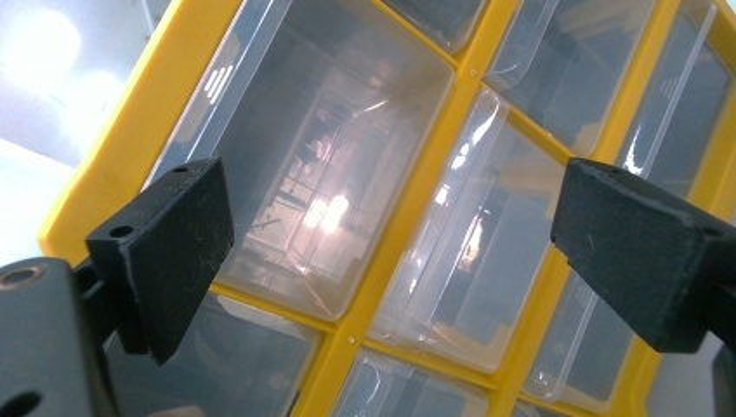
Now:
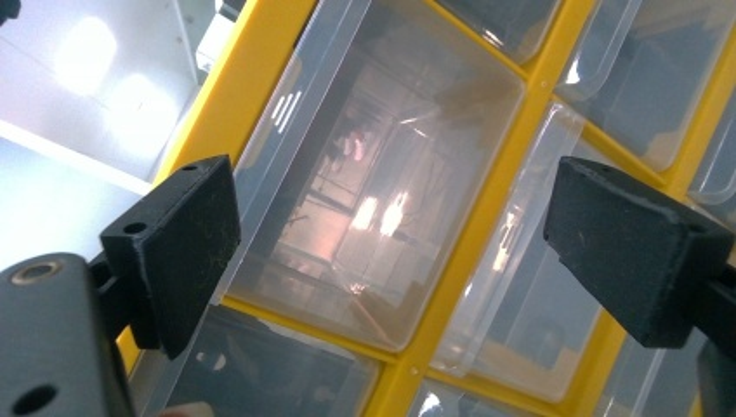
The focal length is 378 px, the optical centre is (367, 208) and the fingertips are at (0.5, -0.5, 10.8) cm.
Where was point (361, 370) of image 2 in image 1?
[302, 340]
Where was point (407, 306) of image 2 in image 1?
[346, 280]
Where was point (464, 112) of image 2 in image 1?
[406, 101]
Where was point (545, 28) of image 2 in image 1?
[474, 20]
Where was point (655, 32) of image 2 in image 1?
[587, 34]
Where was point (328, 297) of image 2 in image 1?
[281, 278]
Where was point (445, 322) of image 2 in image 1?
[380, 294]
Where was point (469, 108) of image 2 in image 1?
[410, 97]
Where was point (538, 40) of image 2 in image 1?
[468, 32]
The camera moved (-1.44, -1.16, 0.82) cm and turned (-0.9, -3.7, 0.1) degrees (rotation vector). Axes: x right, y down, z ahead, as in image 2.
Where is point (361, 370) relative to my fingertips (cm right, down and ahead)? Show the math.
Same point in image 1: (302, 340)
Lens distortion: small
Corrected for the turn = (302, 340) rotated by (0.9, 3.7, -0.1) degrees = (327, 332)
Parallax in y = 332 - 370 = -38 px
Pixels from centre = 332 - 208 = 124 px
Depth = (focal length * move down - pixels from centre * move ahead) / parallax = (378 * (-1.16) - 124 * 0.82) / (-38) = (-438.48 - 101.68) / (-38) = -540.16 / (-38) = 14.2 cm
Right of the camera = (x - centre x) * depth / focal length = (361 - 367) * 14.2 / 378 = -0.2 cm
Down from the camera = (y - centre y) * depth / focal length = (370 - 208) * 14.2 / 378 = 6.1 cm
Offset = (right, down, depth) - fingertips = (-0.2, 6.1, 14.2) - (0.5, -0.5, 10.8) = (-0.7, 6.6, 3.4) cm
Between the fingers? no
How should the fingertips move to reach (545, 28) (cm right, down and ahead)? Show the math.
Same point in image 1: (474, 20)
Lens distortion: small
Corrected for the turn = (474, 20) rotated by (0.9, 3.7, -0.1) degrees = (502, 8)
Parallax in x = 502 - 545 = -43 px
Pixels from centre = 502 - 367 = 135 px
Depth = (focal length * move right - pixels from centre * move ahead) / parallax = (378 * (-1.44) - 135 * 0.82) / (-43) = (-544.32 - 110.7) / (-43) = -655.02 / (-43) = 15.2 cm
Right of the camera = (x - centre x) * depth / focal length = (545 - 367) * 15.2 / 378 = 7.2 cm
Down from the camera = (y - centre y) * depth / focal length = (28 - 208) * 15.2 / 378 = -7.2 cm
Offset = (right, down, depth) - fingertips = (7.2, -7.2, 15.2) - (0.5, -0.5, 10.8) = (6.7, -6.7, 4.4) cm
Between the fingers? no
